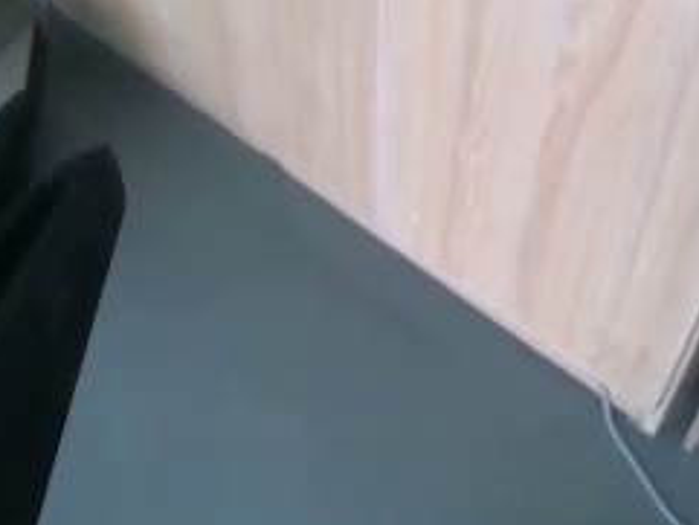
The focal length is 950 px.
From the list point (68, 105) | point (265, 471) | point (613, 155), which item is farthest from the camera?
point (68, 105)

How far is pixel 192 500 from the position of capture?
1.032m

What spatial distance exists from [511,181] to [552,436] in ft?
1.018

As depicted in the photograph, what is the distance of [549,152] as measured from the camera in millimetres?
881

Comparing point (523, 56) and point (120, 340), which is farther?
point (120, 340)

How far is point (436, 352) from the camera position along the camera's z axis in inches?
44.43

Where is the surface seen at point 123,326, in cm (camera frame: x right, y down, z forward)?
(-26.6, 7.7, 114.9)

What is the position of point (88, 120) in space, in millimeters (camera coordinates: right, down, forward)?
(-360, -195, 1333)

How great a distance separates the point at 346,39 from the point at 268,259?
33.1cm

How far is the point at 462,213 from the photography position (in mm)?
1029

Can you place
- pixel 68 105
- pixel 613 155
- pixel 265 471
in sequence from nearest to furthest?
pixel 613 155 → pixel 265 471 → pixel 68 105

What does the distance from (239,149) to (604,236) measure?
57.7 cm

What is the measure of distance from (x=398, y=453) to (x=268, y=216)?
1.183 feet

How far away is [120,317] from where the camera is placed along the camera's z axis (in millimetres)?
1154

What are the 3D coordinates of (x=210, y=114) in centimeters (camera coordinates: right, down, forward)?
(-18.5, -19.6, 128.1)

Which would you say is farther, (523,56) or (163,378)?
(163,378)

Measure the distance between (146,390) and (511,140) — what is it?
50.6cm

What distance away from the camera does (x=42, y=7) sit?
1.444 metres

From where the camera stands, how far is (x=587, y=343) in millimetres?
1019

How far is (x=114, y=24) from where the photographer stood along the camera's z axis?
4.300 ft

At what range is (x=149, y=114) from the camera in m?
1.335

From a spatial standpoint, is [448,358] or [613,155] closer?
[613,155]

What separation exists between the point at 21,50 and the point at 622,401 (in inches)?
31.83
